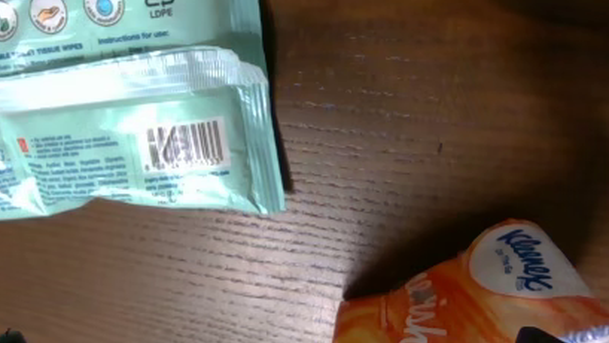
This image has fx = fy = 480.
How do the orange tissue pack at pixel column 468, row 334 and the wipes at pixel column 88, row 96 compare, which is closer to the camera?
Of the wipes at pixel column 88, row 96 and the orange tissue pack at pixel column 468, row 334, the one nearer the lens is the orange tissue pack.
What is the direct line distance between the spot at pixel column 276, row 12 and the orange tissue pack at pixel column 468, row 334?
Measured in 3D, the distance from the spot at pixel column 276, row 12 to the orange tissue pack at pixel column 468, row 334 is 106 millimetres.
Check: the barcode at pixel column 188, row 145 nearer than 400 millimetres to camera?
Yes.
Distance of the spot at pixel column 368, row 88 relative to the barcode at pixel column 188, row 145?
The Euclidean distance from the barcode at pixel column 188, row 145 to the spot at pixel column 368, row 88 measures 59 millimetres.
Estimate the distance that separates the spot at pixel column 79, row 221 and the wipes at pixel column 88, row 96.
Going straight from the spot at pixel column 79, row 221 to the wipes at pixel column 88, row 96 covers 62 millimetres.
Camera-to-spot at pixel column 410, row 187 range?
Relative to the camera, the spot at pixel column 410, row 187 sits at a depth of 159 millimetres.
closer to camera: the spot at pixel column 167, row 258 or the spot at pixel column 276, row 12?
Checking the spot at pixel column 167, row 258 against the spot at pixel column 276, row 12, the one with less depth is the spot at pixel column 276, row 12.
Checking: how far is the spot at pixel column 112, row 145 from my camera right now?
Looking through the camera, the spot at pixel column 112, row 145 is about 151 millimetres away.
